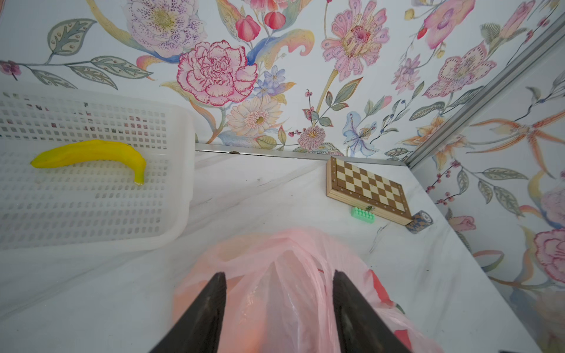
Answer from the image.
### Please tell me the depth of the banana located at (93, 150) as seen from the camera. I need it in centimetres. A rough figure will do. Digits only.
35

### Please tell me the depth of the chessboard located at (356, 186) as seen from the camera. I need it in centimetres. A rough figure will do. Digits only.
53

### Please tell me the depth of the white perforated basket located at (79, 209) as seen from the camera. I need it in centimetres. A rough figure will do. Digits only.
31

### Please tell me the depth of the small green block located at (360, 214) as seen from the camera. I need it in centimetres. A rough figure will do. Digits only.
50

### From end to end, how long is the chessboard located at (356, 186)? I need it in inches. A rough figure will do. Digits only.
10

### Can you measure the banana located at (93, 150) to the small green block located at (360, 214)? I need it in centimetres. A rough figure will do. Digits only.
57

